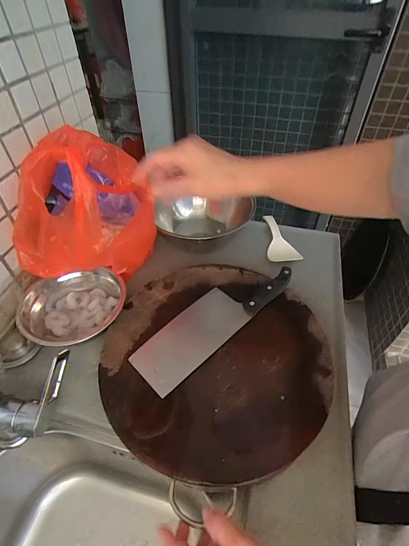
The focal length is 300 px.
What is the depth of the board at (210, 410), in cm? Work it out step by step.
Opposite edges: (124, 305), (312, 442)
Physical size ≈ 34.3 cm
Apparent size = √((312 - 124)² + (442 - 305)²) = 233 px
Depth = focal length × physical size / apparent size = 300 × 34.3 / 233 = 44.2 cm
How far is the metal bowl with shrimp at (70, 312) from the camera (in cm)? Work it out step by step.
Opposite edges: (15, 321), (125, 298)
Physical size ≈ 18.3 cm
Apparent size = √((125 - 15)² + (321 - 298)²) = 112 px
Depth = focal length × physical size / apparent size = 300 × 18.3 / 112 = 49.0 cm
